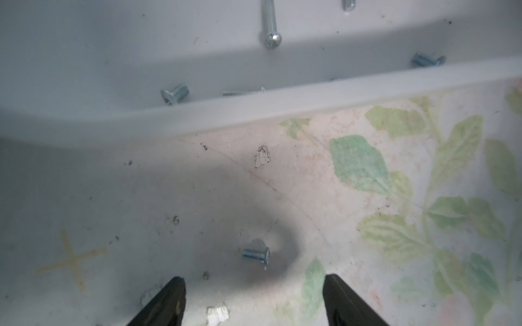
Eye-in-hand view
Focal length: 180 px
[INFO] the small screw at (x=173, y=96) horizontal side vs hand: left
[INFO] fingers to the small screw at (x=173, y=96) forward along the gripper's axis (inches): 1.6
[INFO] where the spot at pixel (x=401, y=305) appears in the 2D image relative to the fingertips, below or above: below
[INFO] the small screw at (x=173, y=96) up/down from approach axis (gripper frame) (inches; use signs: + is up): 3.1
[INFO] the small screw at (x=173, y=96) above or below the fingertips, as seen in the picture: above
